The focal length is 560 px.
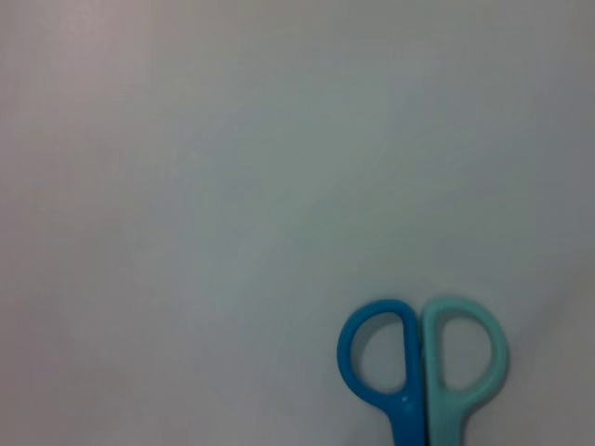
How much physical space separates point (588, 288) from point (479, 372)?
43 mm

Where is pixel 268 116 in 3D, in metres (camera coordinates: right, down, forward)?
(-0.008, -0.037, 0.192)

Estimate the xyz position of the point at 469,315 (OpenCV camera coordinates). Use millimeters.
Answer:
(58, 29, 185)

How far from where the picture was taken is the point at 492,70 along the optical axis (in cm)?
18.6

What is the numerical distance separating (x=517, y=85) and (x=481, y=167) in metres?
0.03

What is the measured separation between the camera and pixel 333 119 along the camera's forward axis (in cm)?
19.0

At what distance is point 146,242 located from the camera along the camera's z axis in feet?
0.64

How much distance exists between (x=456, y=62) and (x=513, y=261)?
6.8cm

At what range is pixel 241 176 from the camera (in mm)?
193

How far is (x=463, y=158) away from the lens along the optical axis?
0.19m

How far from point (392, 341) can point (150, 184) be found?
0.10m

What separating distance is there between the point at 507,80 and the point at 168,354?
0.14 meters

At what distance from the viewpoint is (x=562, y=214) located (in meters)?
0.18

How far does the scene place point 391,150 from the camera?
7.42 inches

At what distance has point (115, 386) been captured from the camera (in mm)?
195

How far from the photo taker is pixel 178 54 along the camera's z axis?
0.20 meters

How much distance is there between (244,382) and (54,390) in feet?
0.22

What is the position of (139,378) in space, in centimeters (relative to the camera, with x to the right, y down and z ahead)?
(-5.2, 5.2, 19.5)
